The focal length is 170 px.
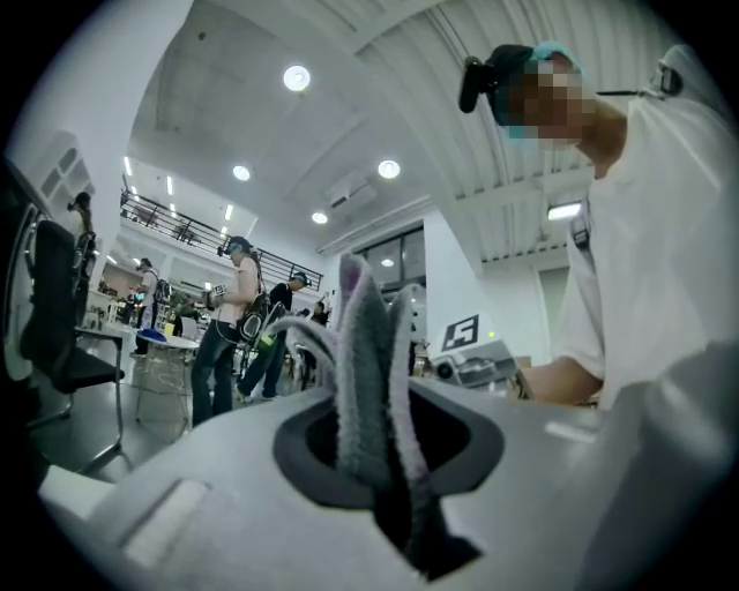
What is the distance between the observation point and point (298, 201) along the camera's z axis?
5.605 m

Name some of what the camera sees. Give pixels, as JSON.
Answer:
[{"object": "folded cloth", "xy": [363, 371]}]

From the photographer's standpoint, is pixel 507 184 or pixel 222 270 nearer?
pixel 507 184

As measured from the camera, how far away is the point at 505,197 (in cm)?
174.7

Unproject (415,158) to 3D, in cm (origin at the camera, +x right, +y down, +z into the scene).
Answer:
(33.1, -122.0, 134.5)

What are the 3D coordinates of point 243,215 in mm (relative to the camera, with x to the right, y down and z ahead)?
(-4886, -2789, 5068)

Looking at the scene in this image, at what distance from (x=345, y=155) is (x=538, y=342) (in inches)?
248.44

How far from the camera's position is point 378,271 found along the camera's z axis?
595.0 centimetres

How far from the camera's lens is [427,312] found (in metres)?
4.023

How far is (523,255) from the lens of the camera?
2967mm

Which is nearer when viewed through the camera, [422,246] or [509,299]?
[509,299]

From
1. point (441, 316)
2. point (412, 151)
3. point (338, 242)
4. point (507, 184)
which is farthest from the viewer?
point (338, 242)

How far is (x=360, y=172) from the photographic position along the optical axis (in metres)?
4.557

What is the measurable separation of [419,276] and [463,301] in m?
1.604

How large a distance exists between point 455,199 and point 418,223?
129.76 inches

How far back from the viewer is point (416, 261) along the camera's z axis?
5077 mm

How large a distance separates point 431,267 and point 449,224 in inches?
85.77

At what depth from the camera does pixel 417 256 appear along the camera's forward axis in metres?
5.088
